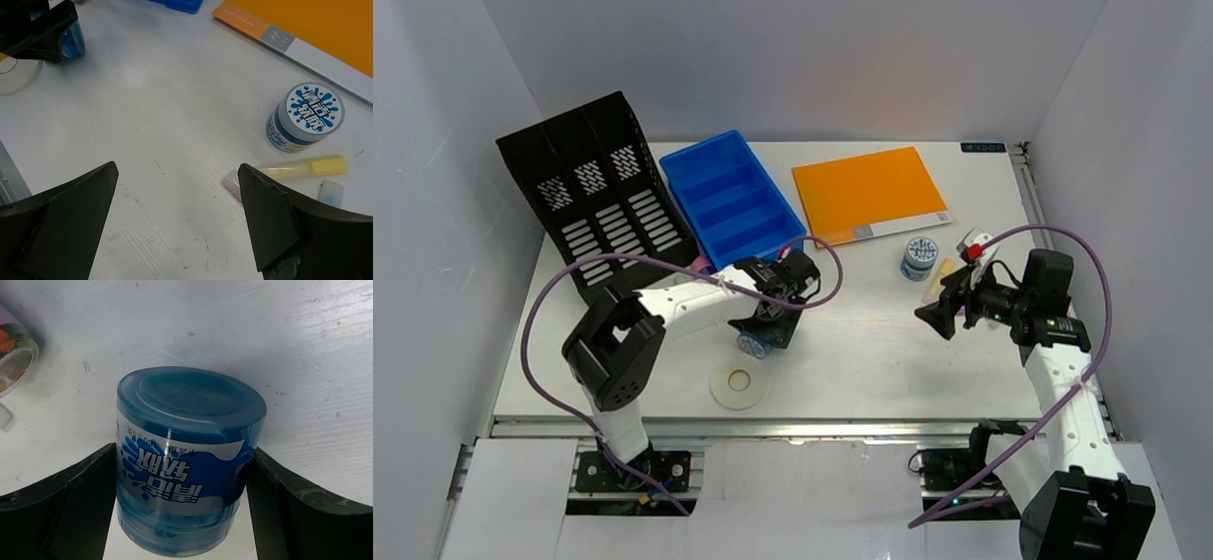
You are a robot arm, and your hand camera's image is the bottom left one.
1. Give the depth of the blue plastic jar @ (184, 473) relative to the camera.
11 cm or so.
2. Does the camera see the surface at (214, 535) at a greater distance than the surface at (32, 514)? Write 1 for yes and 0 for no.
1
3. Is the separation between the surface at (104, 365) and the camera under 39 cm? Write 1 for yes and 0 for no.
1
